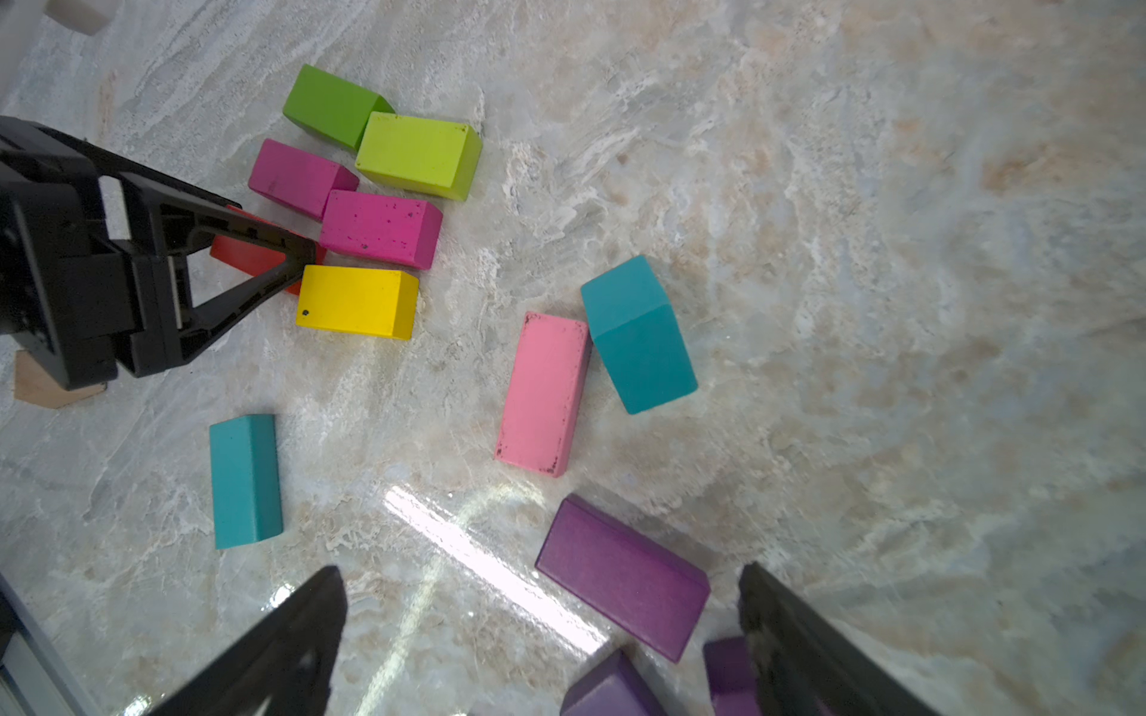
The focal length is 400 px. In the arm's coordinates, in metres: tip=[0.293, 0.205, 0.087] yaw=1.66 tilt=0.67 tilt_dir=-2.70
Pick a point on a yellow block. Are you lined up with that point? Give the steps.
Yellow block: at (348, 299)
Where the gripper would land if lowered straight down: (594, 525)
Offset right in the picture ≈ -0.121 m
Offset up in the picture ≈ 0.093 m
Picture right, in the arm's axes = (cos(yaw), sin(yaw)) = (cos(1.66), sin(1.66)) = (-0.089, 0.996)
Picture up, in the arm's axes = (-sin(yaw), cos(yaw)) = (-0.996, -0.089)
Move = offset right × picture right + offset up × picture up = -0.121 × (-0.089, 0.996) + 0.093 × (-0.996, -0.089) = (-0.082, -0.129) m
Target = tip + move = (0.293, 0.205) + (-0.082, -0.129) = (0.211, 0.076) m
Distance to move = √((-0.082)² + (-0.129)²) = 0.153 m
Lined up (within 0.02 m)? 0.153 ≥ 0.02, so no
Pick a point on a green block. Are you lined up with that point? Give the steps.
Green block: at (328, 105)
Where the gripper would land if lowered straight down: (594, 525)
Offset right in the picture ≈ -0.141 m
Offset up in the picture ≈ 0.195 m
Picture right, in the arm's axes = (cos(yaw), sin(yaw)) = (cos(1.66), sin(1.66)) = (-0.089, 0.996)
Picture up, in the arm's axes = (-sin(yaw), cos(yaw)) = (-0.996, -0.089)
Move = offset right × picture right + offset up × picture up = -0.141 × (-0.089, 0.996) + 0.195 × (-0.996, -0.089) = (-0.182, -0.158) m
Target = tip + move = (0.293, 0.205) + (-0.182, -0.158) = (0.111, 0.047) m
Distance to move = √((-0.182)² + (-0.158)²) = 0.241 m
Lined up (within 0.02 m)? 0.241 ≥ 0.02, so no
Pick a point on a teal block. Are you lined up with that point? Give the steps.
Teal block: at (634, 329)
Where the gripper would land if lowered straight down: (594, 525)
Offset right in the picture ≈ 0.018 m
Offset up in the picture ≈ 0.068 m
Picture right, in the arm's axes = (cos(yaw), sin(yaw)) = (cos(1.66), sin(1.66)) = (-0.089, 0.996)
Picture up, in the arm's axes = (-sin(yaw), cos(yaw)) = (-0.996, -0.089)
Move = offset right × picture right + offset up × picture up = 0.018 × (-0.089, 0.996) + 0.068 × (-0.996, -0.089) = (-0.069, 0.012) m
Target = tip + move = (0.293, 0.205) + (-0.069, 0.012) = (0.224, 0.217) m
Distance to move = √((-0.069)² + 0.012²) = 0.070 m
Lined up (within 0.02 m)? 0.070 ≥ 0.02, so no
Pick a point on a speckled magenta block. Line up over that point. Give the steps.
Speckled magenta block: at (376, 227)
Where the gripper would land if lowered straight down: (594, 525)
Offset right in the picture ≈ -0.106 m
Offset up in the picture ≈ 0.126 m
Picture right, in the arm's axes = (cos(yaw), sin(yaw)) = (cos(1.66), sin(1.66)) = (-0.089, 0.996)
Picture up, in the arm's axes = (-sin(yaw), cos(yaw)) = (-0.996, -0.089)
Move = offset right × picture right + offset up × picture up = -0.106 × (-0.089, 0.996) + 0.126 × (-0.996, -0.089) = (-0.116, -0.117) m
Target = tip + move = (0.293, 0.205) + (-0.116, -0.117) = (0.177, 0.088) m
Distance to move = √((-0.116)² + (-0.117)²) = 0.165 m
Lined up already (within 0.02 m)? 0.165 ≥ 0.02, so no
